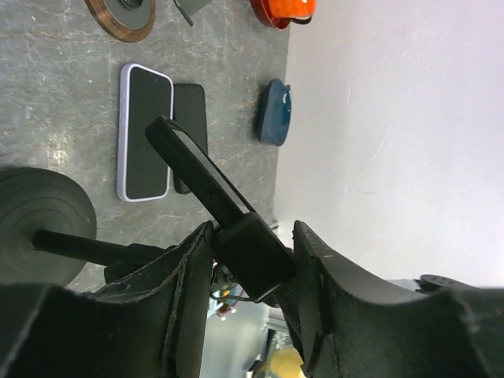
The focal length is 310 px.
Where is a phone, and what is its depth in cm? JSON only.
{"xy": [146, 100], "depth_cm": 34.7}
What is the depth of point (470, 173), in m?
0.709
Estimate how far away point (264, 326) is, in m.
0.869
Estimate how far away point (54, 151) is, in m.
0.268
